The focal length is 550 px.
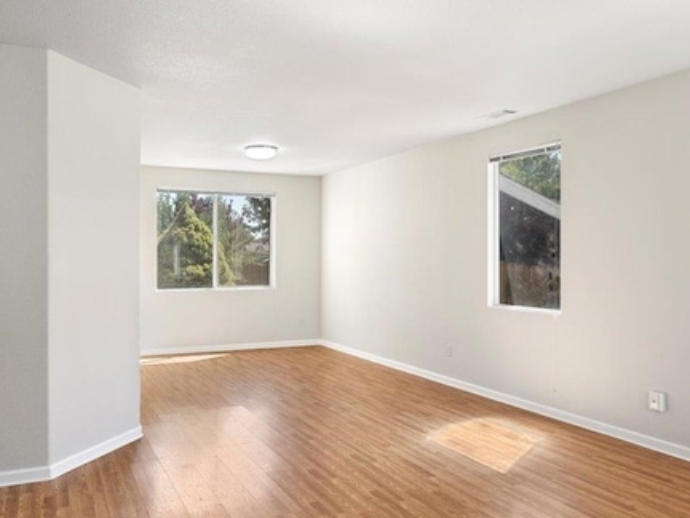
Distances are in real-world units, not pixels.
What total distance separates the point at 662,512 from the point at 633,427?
128 centimetres

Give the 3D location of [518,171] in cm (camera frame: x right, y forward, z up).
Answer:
(159, 531, 80)

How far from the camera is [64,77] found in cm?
337

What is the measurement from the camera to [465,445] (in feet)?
13.1

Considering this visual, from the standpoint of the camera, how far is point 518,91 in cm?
433

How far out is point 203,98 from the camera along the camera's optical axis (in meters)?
4.33

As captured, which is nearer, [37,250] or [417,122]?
[37,250]

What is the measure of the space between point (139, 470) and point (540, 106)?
4.13 m

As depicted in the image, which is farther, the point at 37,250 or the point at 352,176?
the point at 352,176

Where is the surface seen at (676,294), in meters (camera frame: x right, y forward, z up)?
(2.23, 3.96, -0.25)

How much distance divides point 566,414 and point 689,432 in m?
0.96

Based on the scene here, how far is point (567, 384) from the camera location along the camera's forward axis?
15.4ft

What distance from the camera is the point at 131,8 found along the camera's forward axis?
2781 millimetres

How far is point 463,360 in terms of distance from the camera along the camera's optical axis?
19.0ft

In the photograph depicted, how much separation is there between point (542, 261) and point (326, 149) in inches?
108

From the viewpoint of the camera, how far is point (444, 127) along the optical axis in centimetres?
547

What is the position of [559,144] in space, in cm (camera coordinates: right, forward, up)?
(179, 485, 96)

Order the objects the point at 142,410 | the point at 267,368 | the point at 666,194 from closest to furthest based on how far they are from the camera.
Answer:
the point at 666,194 → the point at 142,410 → the point at 267,368

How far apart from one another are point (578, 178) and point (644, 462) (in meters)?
2.17

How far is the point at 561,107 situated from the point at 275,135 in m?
2.66

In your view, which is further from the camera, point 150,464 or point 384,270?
point 384,270

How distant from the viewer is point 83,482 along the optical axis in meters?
3.15

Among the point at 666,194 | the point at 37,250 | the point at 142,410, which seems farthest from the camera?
the point at 142,410
